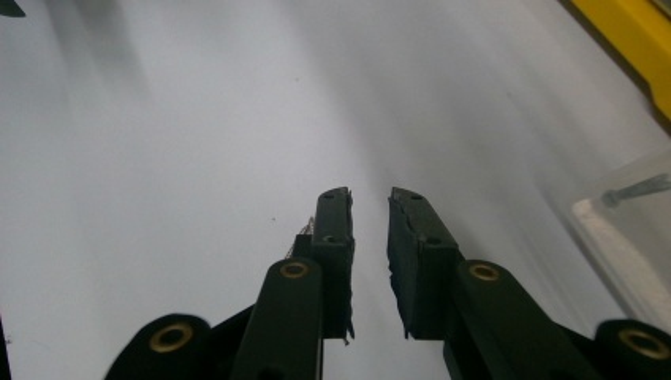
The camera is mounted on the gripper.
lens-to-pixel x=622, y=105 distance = 16 centimetres
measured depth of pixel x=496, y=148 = 16 centimetres
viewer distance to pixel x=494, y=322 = 5 centimetres
